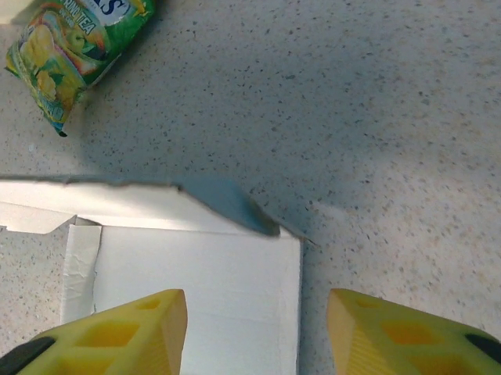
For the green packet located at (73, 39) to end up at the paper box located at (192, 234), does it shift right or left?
right

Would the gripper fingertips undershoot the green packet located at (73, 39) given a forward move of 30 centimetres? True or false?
False.

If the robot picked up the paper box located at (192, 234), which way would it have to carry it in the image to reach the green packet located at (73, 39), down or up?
up

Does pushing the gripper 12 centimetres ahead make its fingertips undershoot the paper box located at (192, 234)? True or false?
True.

